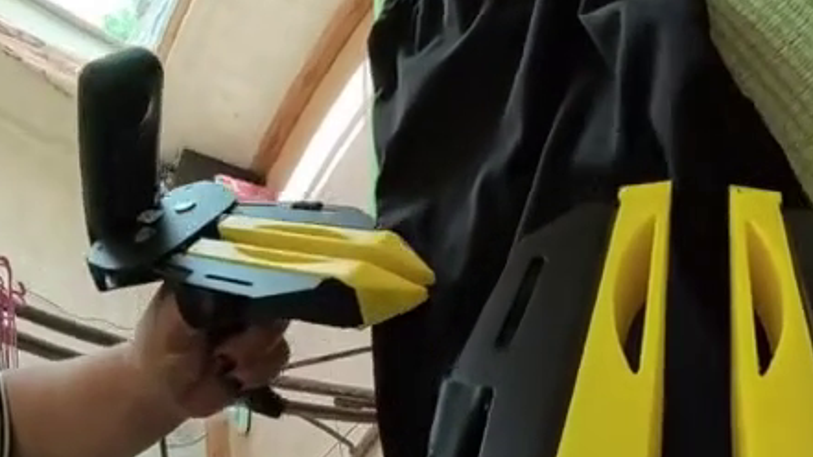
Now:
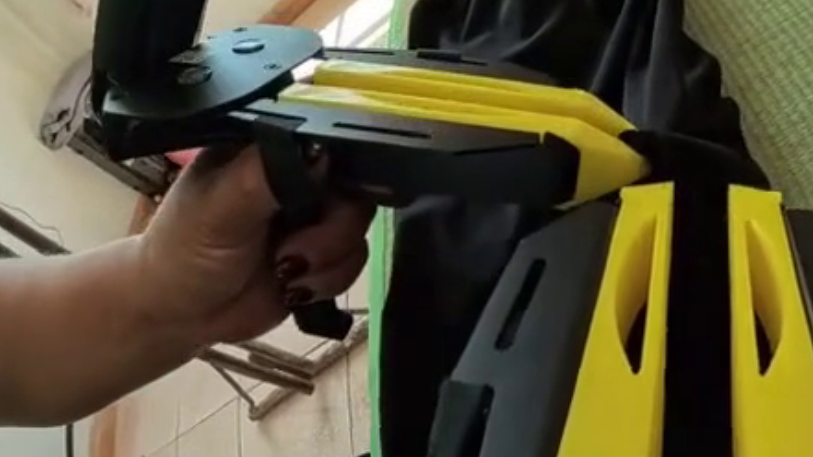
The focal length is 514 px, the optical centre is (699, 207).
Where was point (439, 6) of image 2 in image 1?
[394, 26]
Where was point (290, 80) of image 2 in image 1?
moved
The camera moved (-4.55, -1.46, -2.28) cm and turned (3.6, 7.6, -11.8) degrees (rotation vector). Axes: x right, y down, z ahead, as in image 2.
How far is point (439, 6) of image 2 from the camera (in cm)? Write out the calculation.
Match in image 1: (394, 26)
Lens distortion: too large to triangulate
Estimated depth ≈ 31.0 cm
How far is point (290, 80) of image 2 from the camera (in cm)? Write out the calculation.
Match in image 1: it moved, so can't triangulate
Estimated depth ≈ 13.5 cm
